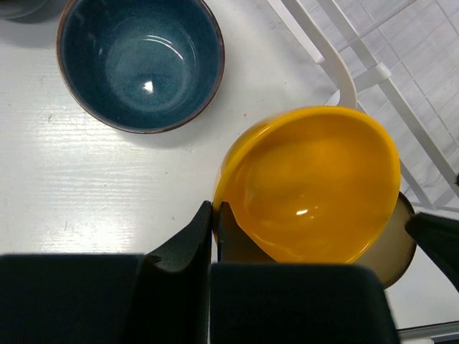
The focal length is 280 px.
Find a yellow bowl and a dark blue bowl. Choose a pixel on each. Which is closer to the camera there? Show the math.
Yellow bowl: pixel (315, 186), depth ≈ 19.3 cm
Dark blue bowl: pixel (140, 61), depth ≈ 29.3 cm
Compare the depths: 19.3 < 29.3
Closer to the camera: yellow bowl
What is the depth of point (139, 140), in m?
0.30
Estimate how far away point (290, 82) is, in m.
0.34
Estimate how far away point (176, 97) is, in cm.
30.0
